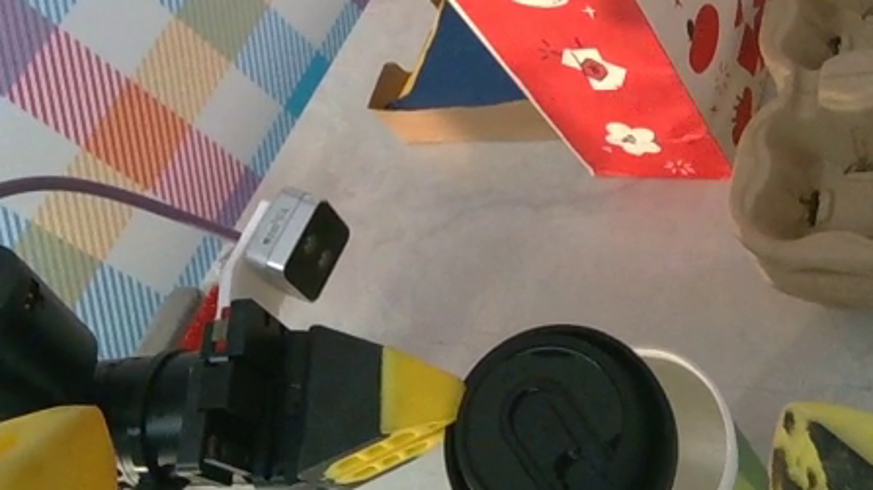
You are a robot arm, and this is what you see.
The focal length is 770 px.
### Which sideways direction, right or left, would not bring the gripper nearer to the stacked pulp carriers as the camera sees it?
Left

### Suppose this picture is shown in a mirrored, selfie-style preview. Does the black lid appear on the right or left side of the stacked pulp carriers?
Right

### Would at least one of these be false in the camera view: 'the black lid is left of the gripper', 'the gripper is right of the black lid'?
Yes

